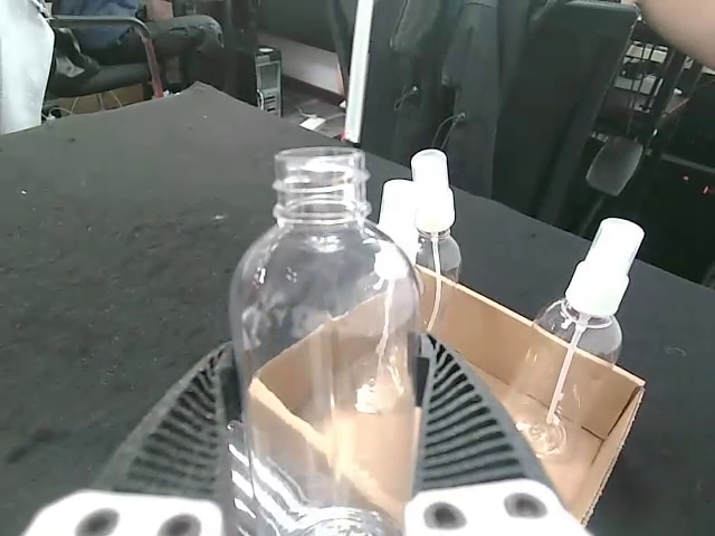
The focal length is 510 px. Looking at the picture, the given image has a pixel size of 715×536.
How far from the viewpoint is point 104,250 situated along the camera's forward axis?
40.1 cm

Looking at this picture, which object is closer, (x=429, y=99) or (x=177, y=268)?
(x=177, y=268)

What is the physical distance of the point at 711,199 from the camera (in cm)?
142.8

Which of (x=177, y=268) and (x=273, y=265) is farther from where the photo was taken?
(x=177, y=268)

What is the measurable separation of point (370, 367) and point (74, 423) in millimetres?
225

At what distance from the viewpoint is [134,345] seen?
325mm

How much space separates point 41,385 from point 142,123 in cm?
38.1

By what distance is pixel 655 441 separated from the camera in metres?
0.295

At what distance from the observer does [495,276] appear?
40.1 cm

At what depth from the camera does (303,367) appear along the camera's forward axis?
131 mm

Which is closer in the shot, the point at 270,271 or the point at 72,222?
the point at 270,271

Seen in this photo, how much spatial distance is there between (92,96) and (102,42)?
0.140 metres

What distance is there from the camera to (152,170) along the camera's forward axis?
0.508 meters

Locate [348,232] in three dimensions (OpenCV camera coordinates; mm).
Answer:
(-1, -8, 130)

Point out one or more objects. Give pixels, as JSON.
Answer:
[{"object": "uncapped clear bottle", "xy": [318, 258]}]

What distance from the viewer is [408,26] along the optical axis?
583 mm

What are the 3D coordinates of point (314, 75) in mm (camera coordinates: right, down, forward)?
(-148, -766, 2080)

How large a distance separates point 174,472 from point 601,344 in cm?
21.0
